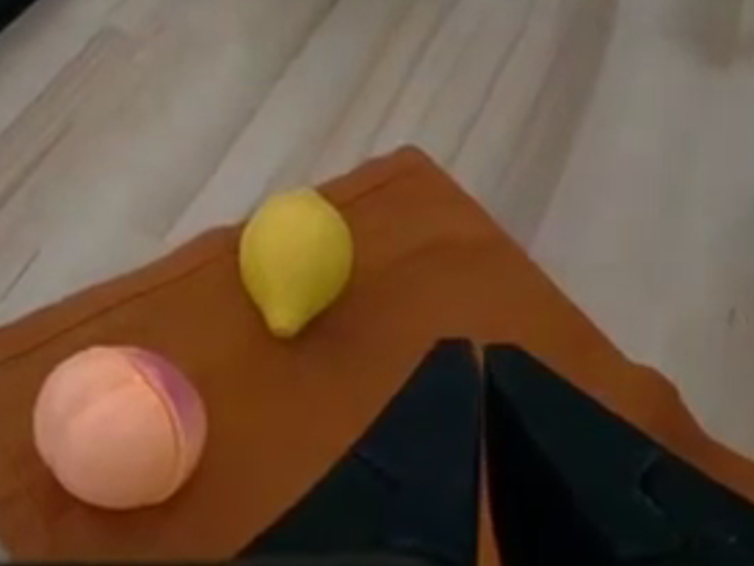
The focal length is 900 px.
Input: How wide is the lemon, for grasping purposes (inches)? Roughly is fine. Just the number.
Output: 2
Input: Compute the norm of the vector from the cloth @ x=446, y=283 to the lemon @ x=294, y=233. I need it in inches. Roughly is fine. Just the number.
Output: 3
